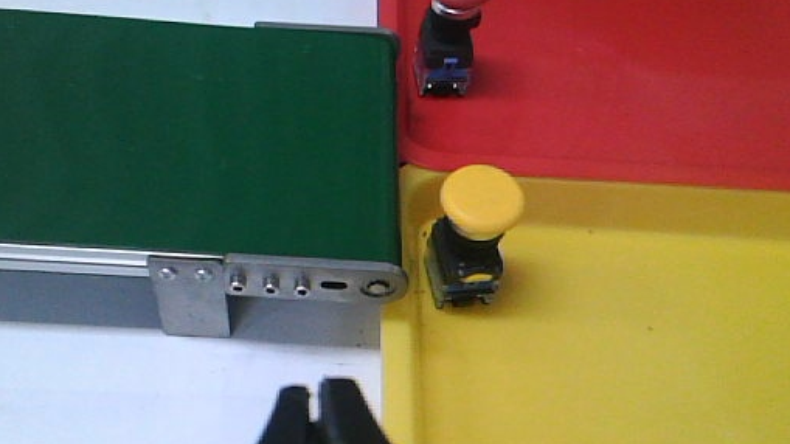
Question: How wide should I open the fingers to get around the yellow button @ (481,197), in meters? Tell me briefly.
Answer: Roughly 0.036 m.

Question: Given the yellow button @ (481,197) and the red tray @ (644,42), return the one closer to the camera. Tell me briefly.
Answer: The yellow button is closer.

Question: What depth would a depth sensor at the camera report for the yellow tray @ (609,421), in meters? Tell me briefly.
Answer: Depth: 0.361 m.

